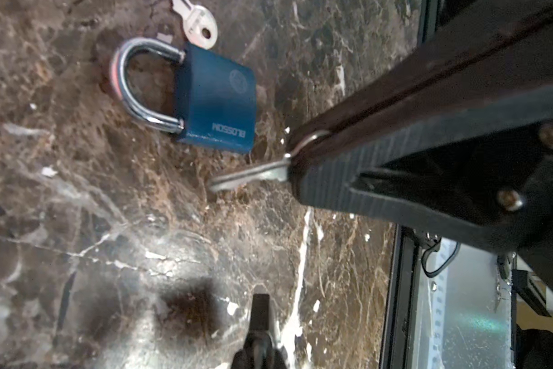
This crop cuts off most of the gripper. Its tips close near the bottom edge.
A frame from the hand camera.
I'm teleoperating. How do I nudge the gripper in its own frame to get to the silver shackle @ (165,123)? Round it. 1 inch to the left, 2 inches up, 2 inches forward
Is the small key @ (198,21) located on the left relative to the gripper in this image? yep
For the gripper to line up with the small key @ (198,21), what vertical move in the gripper's frame is needed? Round it. 4 inches up
How far is the small key @ (198,21) beyond where the jaws currently end, along the gripper axis? Round it. 4 inches
